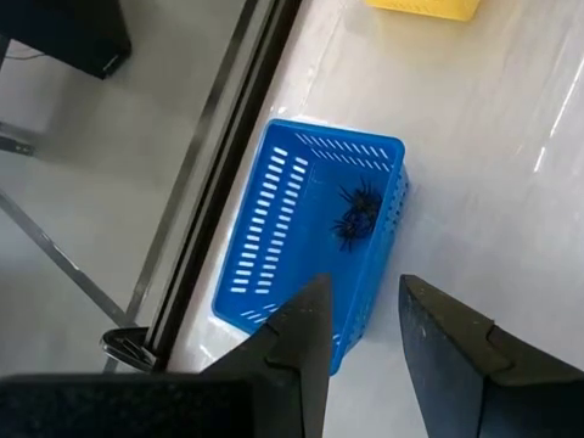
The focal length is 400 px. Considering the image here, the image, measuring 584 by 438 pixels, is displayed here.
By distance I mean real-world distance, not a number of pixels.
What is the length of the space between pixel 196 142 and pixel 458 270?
5.403ft

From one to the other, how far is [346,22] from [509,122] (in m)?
0.17

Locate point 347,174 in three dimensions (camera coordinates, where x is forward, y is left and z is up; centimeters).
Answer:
(31.2, -4.5, 3.5)

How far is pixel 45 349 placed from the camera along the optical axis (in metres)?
2.20

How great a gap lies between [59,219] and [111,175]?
1.632ft

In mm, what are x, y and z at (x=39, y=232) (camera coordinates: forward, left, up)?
(2446, 1471, -83)

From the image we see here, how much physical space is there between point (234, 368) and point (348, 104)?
0.30 meters

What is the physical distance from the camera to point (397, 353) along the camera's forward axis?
0.27m

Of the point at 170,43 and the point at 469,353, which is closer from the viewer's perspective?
the point at 469,353

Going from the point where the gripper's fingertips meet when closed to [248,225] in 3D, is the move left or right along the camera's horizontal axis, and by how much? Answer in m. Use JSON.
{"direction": "left", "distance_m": 0.053}

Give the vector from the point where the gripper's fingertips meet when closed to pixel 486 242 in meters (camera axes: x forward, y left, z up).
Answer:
(0.141, -0.108, 0.004)

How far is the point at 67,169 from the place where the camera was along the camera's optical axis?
2370 mm

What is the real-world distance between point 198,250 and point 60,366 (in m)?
2.14

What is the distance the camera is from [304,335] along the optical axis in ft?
0.23

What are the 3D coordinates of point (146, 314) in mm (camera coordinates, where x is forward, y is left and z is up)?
(1768, 625, -415)

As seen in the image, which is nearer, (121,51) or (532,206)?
(532,206)

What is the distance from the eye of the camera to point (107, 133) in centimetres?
219.2

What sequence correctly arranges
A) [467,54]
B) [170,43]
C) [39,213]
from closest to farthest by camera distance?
[467,54] < [170,43] < [39,213]

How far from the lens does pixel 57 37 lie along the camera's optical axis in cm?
201.8

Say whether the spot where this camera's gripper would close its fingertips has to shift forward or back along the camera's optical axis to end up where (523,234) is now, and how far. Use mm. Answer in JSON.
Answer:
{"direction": "forward", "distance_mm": 129}

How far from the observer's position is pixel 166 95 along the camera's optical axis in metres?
1.96

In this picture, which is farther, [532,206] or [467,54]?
[467,54]

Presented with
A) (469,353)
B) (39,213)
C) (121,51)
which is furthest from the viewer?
(39,213)

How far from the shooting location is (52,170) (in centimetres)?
246.9

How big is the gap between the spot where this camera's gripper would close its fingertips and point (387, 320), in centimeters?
18.8

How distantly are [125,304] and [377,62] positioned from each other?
183.0 centimetres

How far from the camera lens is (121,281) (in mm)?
1923
